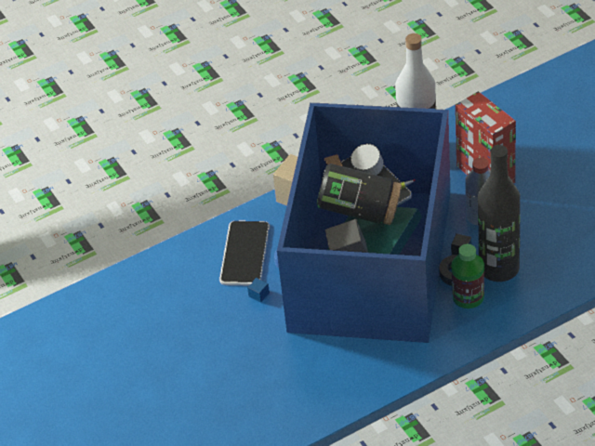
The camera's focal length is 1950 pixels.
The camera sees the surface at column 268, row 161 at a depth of 5.09 meters.
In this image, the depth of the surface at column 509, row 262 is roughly 3.56 meters.
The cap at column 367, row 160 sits 3.60 meters from the camera.
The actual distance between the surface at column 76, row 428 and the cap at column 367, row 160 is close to 0.73 meters.
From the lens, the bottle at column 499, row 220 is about 3.47 meters away.
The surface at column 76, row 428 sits 3.43 meters from the camera.
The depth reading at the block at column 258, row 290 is 3.59 meters.
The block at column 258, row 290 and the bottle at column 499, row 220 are 0.46 meters apart.
